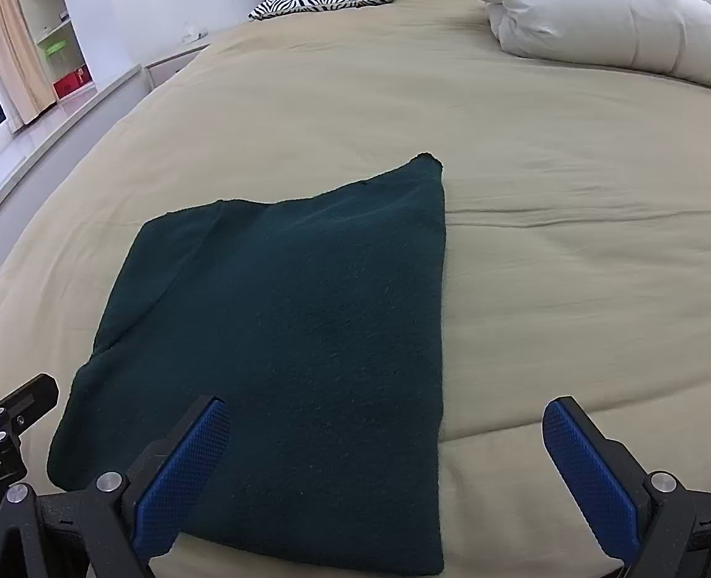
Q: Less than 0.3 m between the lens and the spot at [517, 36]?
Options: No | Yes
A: No
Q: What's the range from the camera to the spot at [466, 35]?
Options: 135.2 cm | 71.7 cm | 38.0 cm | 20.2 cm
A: 71.7 cm
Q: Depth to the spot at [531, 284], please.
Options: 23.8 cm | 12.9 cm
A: 23.8 cm
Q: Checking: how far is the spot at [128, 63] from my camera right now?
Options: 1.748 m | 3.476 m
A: 1.748 m
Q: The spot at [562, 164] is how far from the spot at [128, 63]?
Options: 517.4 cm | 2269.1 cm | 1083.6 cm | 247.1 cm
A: 247.1 cm
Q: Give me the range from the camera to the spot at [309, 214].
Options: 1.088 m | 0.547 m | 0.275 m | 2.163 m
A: 0.275 m
